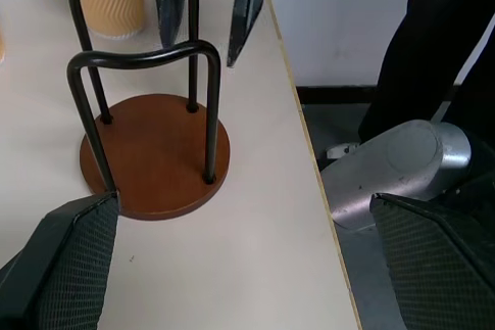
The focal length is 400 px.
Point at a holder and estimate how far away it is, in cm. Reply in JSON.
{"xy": [155, 137], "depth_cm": 29.0}
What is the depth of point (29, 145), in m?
0.294
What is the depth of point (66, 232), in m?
0.074
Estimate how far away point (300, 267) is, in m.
0.252
